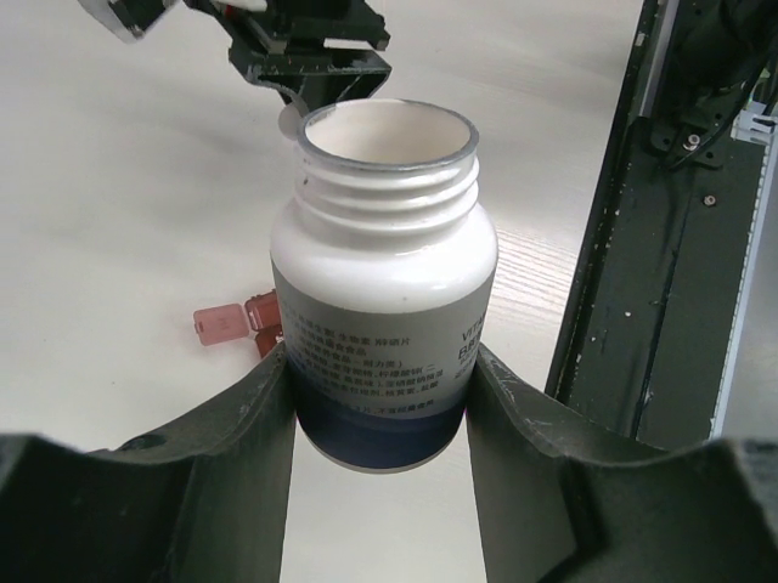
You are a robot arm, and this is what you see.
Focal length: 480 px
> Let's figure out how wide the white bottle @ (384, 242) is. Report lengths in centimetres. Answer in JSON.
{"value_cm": 4.7}
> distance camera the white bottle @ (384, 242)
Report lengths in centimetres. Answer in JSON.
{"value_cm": 9.1}
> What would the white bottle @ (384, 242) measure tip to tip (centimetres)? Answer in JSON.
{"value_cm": 9.5}
